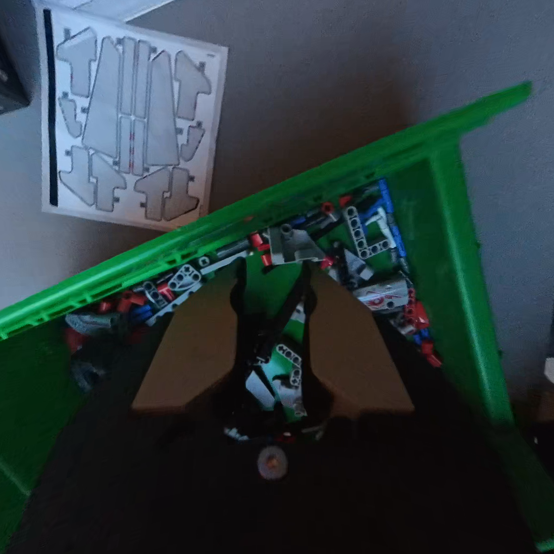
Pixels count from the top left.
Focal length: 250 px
Which is the more faraway one, the white sticker sheet seen at 129,119 or the spot at pixel 192,350?
the white sticker sheet seen at 129,119

Could you estimate how far the spot at pixel 138,213 is from the camera (meters)? Roughly is fine.
approx. 0.18 metres

How much distance separates the camera from the spot at pixel 177,132 (meters)? Roughly is fine.
approx. 0.17 metres

